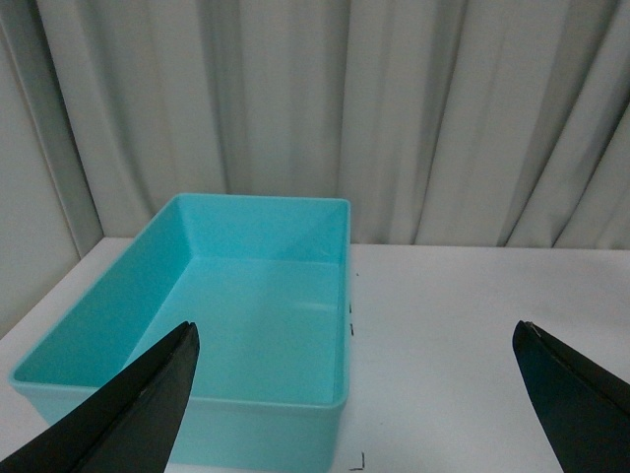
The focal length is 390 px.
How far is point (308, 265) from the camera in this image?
56.8 centimetres

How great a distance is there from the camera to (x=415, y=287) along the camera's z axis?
1.754ft

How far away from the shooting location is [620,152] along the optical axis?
0.512 m

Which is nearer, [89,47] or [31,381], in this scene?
[31,381]

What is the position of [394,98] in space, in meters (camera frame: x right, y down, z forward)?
(0.099, -0.180, 0.490)

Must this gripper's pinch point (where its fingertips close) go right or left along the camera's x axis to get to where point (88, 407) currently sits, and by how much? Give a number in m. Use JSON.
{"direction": "left", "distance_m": 0.049}

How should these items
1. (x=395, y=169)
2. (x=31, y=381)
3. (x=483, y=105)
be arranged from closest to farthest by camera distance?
(x=31, y=381)
(x=483, y=105)
(x=395, y=169)

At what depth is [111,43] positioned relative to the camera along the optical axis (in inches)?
18.70

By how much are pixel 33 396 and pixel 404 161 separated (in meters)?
0.471

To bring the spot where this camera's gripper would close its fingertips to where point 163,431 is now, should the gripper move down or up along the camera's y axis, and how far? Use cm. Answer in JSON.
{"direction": "down", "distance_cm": 1.9}

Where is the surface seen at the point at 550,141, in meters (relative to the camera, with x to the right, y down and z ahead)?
(0.317, -0.135, 0.524)

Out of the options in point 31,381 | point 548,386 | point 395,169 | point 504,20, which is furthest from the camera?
point 395,169

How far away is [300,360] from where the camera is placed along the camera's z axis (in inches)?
16.42

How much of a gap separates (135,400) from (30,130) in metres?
0.538

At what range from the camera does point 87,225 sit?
593 millimetres

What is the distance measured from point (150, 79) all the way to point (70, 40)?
9.3 cm

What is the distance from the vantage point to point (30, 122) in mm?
474

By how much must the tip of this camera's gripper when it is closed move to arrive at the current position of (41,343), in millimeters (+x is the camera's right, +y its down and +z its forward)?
(-220, 57, 199)

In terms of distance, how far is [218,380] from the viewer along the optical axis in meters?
0.391

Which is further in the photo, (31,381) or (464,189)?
(464,189)

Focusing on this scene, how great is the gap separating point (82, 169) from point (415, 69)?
0.483 metres

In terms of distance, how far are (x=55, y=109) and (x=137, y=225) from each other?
0.192 m

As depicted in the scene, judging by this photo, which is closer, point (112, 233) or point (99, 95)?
point (99, 95)

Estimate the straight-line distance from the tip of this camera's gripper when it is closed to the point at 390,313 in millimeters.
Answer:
401

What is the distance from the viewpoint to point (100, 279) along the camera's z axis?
1.216 ft

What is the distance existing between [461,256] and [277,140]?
328 millimetres

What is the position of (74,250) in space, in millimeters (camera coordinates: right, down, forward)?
(-351, 13, 570)
